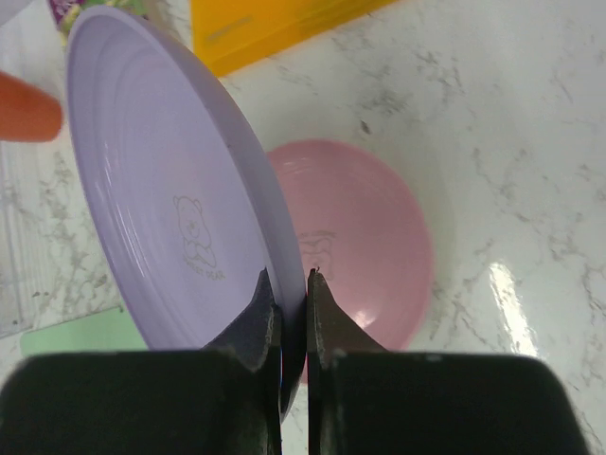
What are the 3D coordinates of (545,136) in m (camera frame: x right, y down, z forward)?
(0.177, -0.067, 0.266)

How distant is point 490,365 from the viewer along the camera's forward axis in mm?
33

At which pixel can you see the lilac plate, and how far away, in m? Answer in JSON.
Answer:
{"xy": [162, 181], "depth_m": 0.202}

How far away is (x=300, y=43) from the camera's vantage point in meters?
0.344

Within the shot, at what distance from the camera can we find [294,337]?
0.355 ft

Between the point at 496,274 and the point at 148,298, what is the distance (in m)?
0.251

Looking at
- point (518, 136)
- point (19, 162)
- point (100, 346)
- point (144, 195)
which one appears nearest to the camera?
point (144, 195)

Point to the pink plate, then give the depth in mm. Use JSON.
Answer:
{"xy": [369, 246], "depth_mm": 303}

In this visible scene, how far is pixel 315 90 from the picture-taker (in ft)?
1.106

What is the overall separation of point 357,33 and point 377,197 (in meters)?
0.148

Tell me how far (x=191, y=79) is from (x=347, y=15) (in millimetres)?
265

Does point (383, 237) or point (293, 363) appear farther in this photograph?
point (383, 237)

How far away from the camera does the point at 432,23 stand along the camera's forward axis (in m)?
0.298

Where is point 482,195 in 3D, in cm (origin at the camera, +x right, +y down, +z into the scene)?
(13.9, -2.5, 28.2)

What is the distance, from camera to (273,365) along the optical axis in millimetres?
75

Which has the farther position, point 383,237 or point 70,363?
point 383,237

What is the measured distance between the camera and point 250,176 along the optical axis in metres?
0.103

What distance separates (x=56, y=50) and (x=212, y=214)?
1.557ft

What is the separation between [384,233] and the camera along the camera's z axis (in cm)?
29.7
